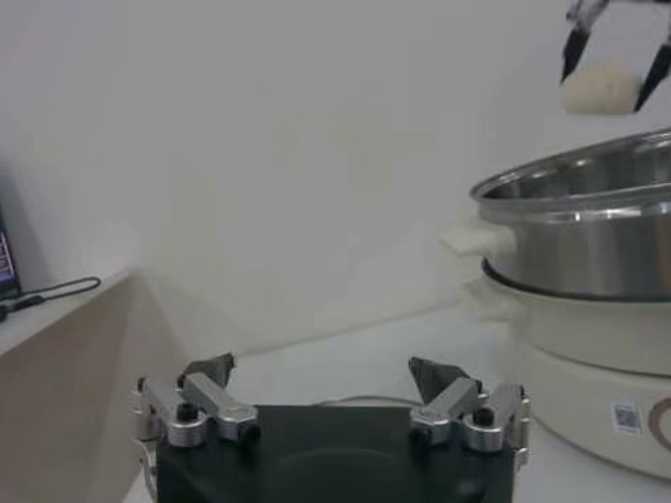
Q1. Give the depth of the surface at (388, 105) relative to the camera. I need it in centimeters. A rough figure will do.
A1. ~68 centimeters.

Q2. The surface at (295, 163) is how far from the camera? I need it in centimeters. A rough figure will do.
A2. ~69 centimeters.

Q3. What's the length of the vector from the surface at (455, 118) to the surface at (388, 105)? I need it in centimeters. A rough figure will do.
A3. ~10 centimeters.

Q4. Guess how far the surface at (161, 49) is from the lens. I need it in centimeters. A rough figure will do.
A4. ~65 centimeters.

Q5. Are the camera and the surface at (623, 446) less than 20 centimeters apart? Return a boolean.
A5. False

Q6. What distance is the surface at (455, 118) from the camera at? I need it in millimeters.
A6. ~683 millimeters.

